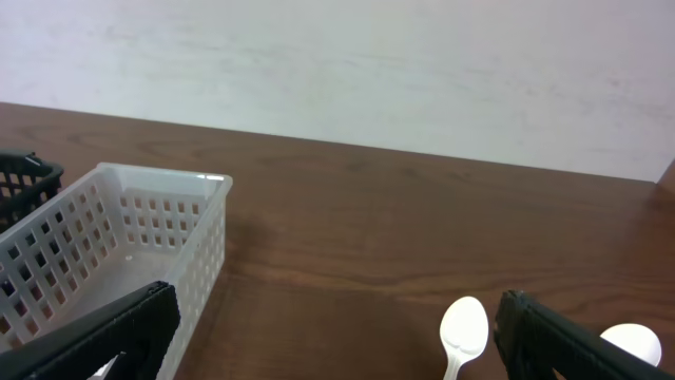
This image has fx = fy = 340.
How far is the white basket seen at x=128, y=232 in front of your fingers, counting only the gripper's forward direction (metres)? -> 0.211 m
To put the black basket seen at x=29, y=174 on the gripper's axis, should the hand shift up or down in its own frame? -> Down
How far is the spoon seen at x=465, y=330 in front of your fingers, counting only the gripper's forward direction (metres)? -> 0.136 m
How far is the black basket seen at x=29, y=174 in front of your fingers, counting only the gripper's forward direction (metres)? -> 0.201 m
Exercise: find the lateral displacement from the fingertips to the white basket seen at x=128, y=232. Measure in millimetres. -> Left by 203 mm
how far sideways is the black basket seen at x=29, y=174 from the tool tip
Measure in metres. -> Left by 0.269 m
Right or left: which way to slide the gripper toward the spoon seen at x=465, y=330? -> Right
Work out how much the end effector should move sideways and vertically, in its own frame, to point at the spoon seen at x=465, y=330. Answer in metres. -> Right by 0.108 m / down by 0.153 m
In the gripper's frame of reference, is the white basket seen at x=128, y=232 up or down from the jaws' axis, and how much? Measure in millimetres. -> Down by 106 mm
